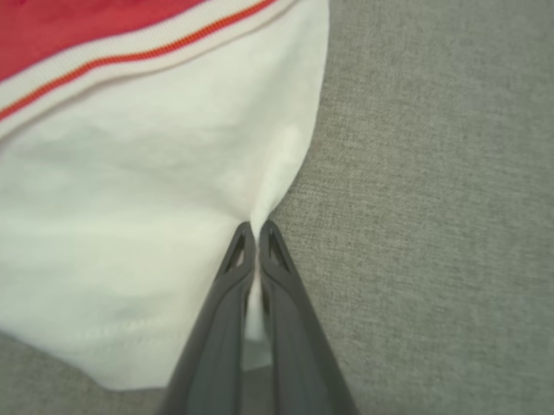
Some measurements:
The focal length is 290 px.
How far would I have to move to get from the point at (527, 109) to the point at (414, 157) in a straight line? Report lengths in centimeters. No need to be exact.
Approximately 6 centimeters.

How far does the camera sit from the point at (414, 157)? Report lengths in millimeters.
Close to 110 millimeters.

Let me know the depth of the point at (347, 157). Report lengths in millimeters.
It's roughly 107 millimeters from the lens.

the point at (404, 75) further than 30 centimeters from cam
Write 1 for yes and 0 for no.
0

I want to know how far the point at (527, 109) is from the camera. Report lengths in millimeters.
Close to 123 millimeters.

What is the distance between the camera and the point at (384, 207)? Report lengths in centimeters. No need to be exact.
Somewhere near 10 centimeters.

